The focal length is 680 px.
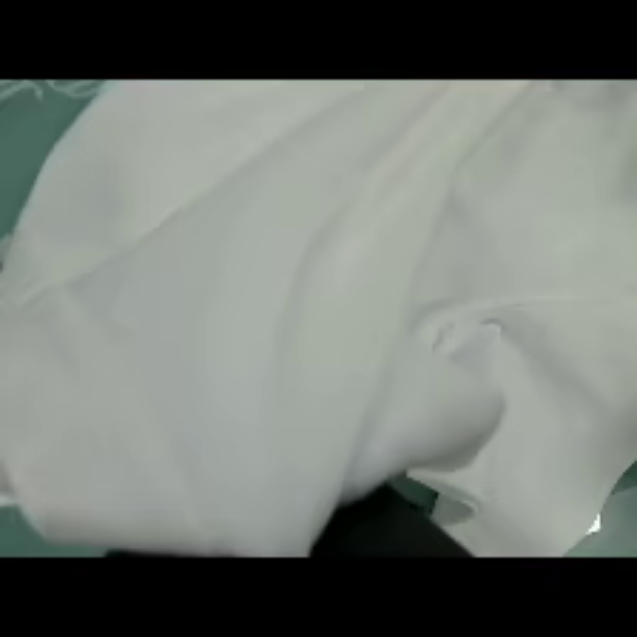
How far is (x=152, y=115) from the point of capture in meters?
0.291

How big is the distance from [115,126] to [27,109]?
0.034 metres

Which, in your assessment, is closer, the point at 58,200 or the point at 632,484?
the point at 58,200

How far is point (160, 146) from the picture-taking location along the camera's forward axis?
0.294 m

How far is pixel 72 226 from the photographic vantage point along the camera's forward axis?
0.283m

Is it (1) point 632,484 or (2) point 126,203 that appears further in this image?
(1) point 632,484

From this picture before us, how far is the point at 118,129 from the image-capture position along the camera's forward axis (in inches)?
11.26

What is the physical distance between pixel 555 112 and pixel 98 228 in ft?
0.852

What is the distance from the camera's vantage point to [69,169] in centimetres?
28.0

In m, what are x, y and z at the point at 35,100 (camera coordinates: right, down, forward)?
(-0.104, -0.091, 0.273)

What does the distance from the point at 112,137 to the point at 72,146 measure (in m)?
0.017

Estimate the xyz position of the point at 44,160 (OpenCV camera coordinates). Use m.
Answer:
(-0.102, -0.069, 0.277)

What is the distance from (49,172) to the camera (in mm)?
277

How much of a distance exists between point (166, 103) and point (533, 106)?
20.5 cm

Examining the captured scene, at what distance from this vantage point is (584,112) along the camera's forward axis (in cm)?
38.9

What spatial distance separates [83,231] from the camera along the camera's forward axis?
0.285 metres

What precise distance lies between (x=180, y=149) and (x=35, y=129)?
2.34 inches

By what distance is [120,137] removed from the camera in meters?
0.287

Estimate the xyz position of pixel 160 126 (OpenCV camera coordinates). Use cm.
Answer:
(-5.8, -8.7, 29.3)
